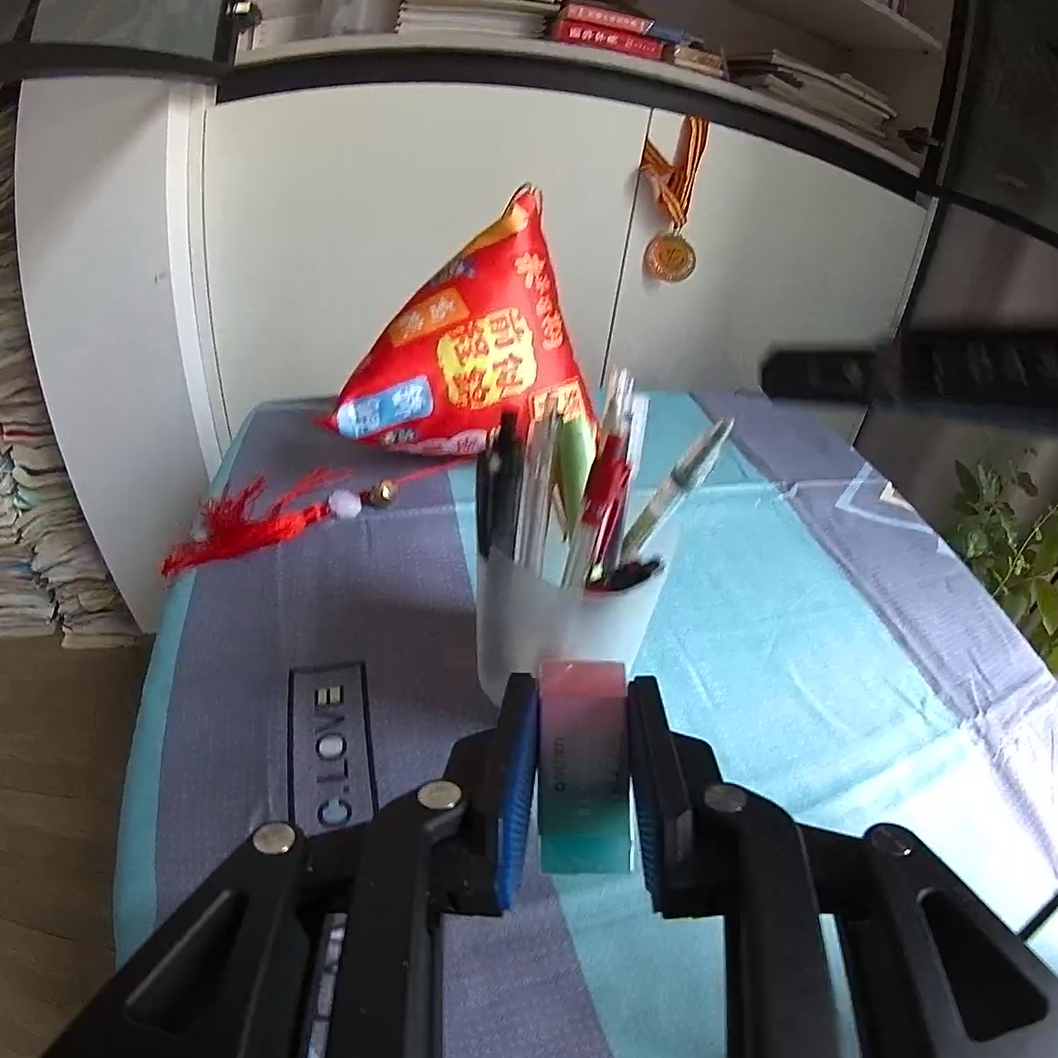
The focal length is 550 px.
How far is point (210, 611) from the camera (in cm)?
24.3
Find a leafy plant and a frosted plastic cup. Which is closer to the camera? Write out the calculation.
Leafy plant: at (1020, 561), depth ~ 54.2 cm
Frosted plastic cup: at (534, 621), depth ~ 18.7 cm
Depths: 18.7 < 54.2
Closer to the camera: frosted plastic cup
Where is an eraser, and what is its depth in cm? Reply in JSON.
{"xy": [584, 806], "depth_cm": 10.9}
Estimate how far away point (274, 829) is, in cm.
6.5
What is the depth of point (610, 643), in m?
0.20
